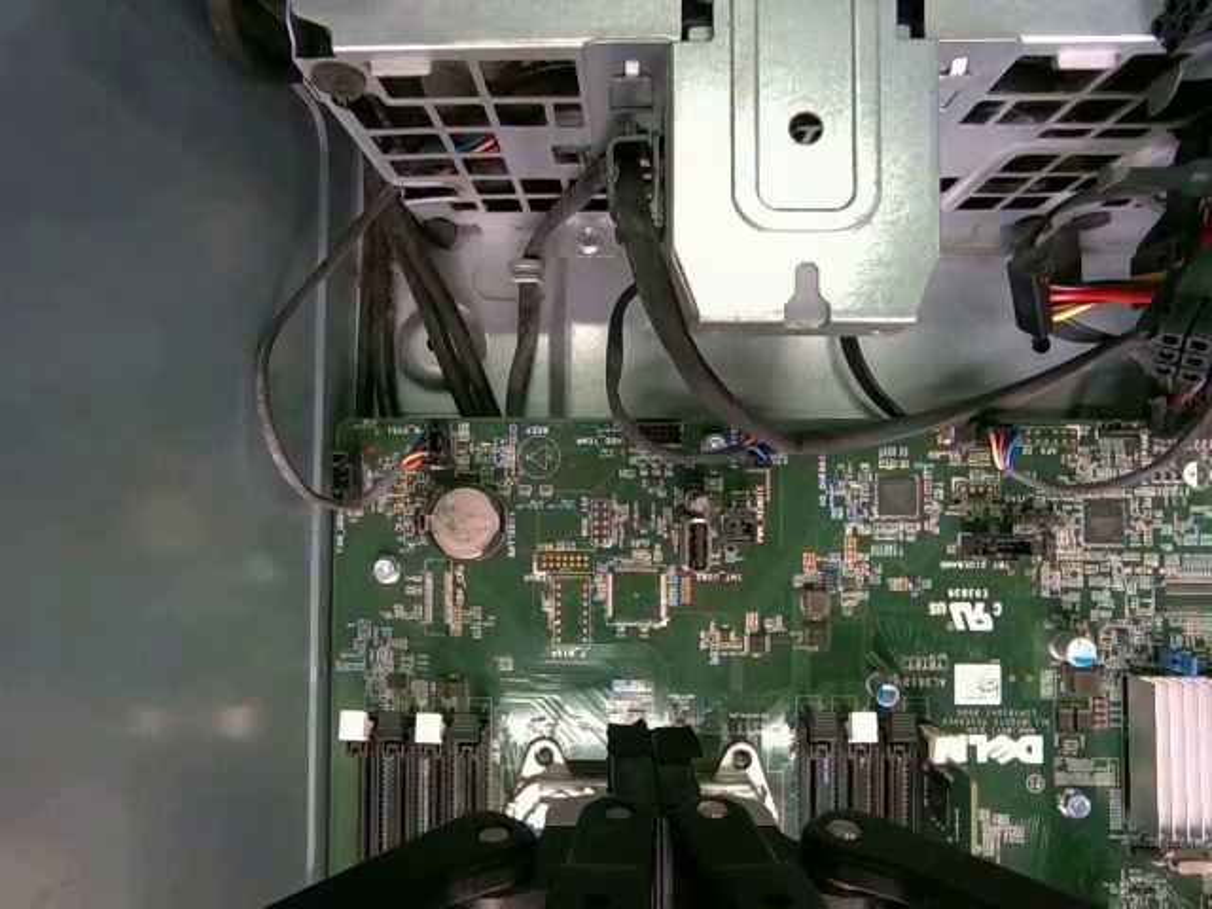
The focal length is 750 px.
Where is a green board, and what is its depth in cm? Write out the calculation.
Location: (847, 582)
Opposite edges: (334, 602), (1124, 676)
Span in pixels = sqrt((1124 - 334)**2 + (676 - 602)**2) = 793 px
Actual span ~ 22.6 cm
Distance from the camera = focal length * actual span / span in pixels = 750 * 22.6 / 793 = 21.4 cm
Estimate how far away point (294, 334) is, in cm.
19.7
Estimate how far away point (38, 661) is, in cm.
11.3
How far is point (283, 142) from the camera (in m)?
0.19
